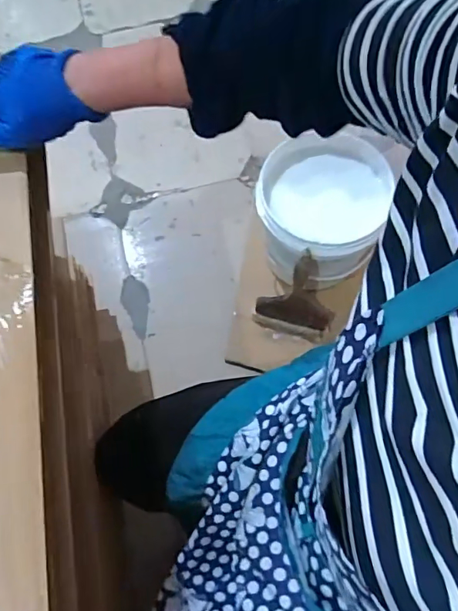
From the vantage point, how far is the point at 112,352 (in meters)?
0.86

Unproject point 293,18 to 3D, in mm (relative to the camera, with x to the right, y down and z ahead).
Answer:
(52, -231, 386)

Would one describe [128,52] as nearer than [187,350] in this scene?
Yes

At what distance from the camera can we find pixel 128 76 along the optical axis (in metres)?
0.41

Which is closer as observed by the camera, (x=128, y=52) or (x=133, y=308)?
(x=128, y=52)

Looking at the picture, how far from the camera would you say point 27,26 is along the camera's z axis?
1.18 metres

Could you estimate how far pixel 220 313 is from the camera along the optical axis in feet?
2.94

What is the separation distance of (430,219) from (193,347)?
650 mm

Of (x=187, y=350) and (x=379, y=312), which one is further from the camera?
(x=187, y=350)

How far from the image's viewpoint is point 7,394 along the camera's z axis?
1.260 ft

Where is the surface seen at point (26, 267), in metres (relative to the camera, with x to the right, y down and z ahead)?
(-0.182, -0.034, 0.431)

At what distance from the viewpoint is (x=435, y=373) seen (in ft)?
0.82

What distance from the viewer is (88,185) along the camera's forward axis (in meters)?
1.01

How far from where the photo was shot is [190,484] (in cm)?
57.7

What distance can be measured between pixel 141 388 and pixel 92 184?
0.45 metres

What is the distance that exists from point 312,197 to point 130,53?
431mm

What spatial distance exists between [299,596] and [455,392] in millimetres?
335

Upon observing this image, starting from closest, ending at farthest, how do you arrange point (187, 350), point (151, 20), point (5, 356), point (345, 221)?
point (5, 356), point (345, 221), point (187, 350), point (151, 20)

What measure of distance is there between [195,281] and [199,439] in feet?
1.31

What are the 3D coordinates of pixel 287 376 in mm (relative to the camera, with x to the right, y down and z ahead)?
(72, 86, 585)

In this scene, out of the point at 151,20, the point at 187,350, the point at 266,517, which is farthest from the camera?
the point at 151,20

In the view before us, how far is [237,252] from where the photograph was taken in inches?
36.64

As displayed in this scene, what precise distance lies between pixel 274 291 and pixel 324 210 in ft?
0.60
